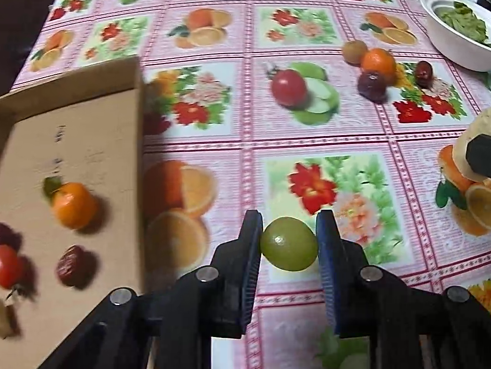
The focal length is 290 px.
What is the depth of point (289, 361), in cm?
13.3
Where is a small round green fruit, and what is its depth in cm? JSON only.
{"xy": [289, 251], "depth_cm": 10.9}
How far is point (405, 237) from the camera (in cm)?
18.4
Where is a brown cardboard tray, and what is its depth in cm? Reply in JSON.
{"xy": [68, 136], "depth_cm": 22.1}
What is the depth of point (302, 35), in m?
0.328
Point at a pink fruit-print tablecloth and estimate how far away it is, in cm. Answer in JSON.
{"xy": [217, 146], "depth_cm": 22.9}
